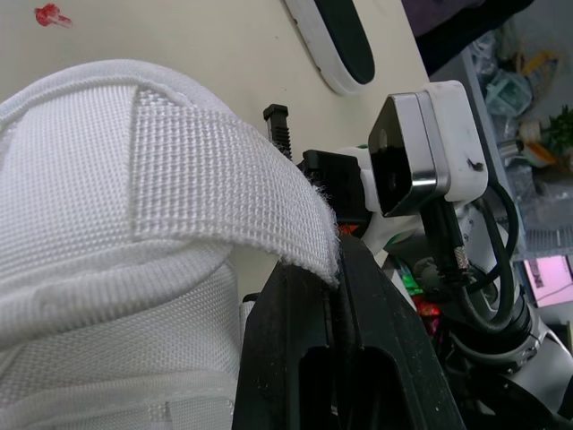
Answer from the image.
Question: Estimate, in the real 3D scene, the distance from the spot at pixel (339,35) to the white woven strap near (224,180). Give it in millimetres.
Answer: Best guess: 300 mm.

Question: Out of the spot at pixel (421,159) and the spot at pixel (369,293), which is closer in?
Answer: The spot at pixel (369,293), by the look of it.

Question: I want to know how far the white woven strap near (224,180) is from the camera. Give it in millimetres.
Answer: Estimated at 61 mm.

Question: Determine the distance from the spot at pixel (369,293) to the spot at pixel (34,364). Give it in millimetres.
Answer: Just about 81 mm.

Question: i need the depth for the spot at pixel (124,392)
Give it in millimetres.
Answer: I'd estimate 93 mm.

